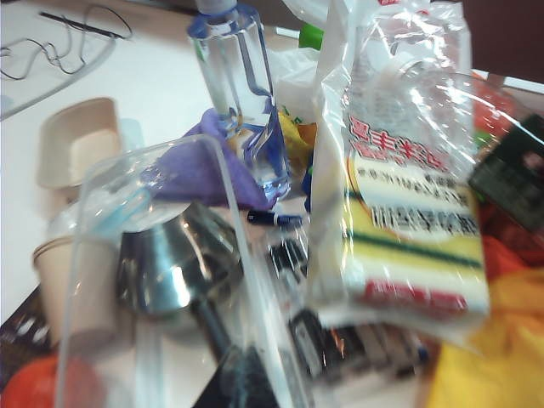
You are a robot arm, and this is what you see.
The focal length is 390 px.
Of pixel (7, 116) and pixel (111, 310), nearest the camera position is pixel (111, 310).
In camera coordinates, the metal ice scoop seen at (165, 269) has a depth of 34 centimeters.
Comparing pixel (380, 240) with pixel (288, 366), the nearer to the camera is pixel (380, 240).
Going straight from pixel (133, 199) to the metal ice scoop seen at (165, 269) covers 16 centimeters.
